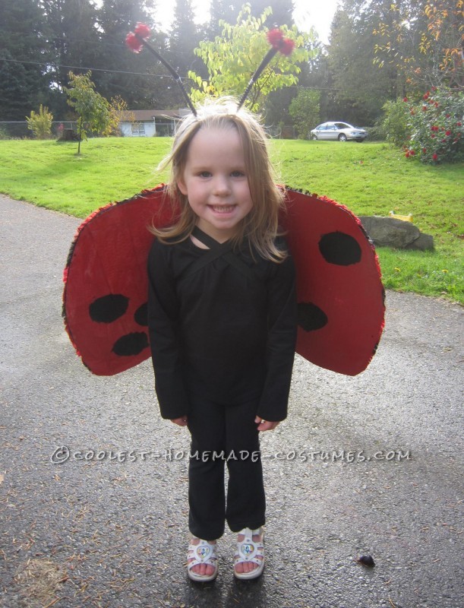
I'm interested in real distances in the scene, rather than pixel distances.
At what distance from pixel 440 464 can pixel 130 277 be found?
1.95 meters

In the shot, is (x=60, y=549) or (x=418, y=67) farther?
(x=418, y=67)

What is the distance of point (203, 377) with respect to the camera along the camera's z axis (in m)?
1.97

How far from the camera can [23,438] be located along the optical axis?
3.04 m

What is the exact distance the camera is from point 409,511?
2.43 metres

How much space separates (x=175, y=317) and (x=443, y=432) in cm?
198

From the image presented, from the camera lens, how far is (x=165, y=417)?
1.98 metres

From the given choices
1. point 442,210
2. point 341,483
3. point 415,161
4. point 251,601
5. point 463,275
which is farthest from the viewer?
point 415,161

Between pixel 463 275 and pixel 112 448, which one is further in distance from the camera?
pixel 463 275

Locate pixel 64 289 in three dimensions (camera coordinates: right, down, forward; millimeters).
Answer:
(-619, -52, 1894)

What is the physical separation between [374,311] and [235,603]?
1.27 m

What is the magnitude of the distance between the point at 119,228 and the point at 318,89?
47944 millimetres

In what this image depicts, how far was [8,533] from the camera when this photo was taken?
7.58 feet

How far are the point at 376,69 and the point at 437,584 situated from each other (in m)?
44.5

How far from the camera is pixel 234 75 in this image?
6520 mm

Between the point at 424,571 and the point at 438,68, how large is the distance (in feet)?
38.0

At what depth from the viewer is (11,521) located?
238 centimetres

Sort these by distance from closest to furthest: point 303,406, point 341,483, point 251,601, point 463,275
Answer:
1. point 251,601
2. point 341,483
3. point 303,406
4. point 463,275

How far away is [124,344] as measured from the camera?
7.10 ft

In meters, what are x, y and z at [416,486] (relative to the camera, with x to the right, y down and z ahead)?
(0.94, 0.92, 2.59)

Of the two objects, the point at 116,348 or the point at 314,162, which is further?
the point at 314,162

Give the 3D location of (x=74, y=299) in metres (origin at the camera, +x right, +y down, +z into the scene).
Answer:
(-0.59, -0.02, 1.92)

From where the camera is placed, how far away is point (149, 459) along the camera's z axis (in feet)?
9.34
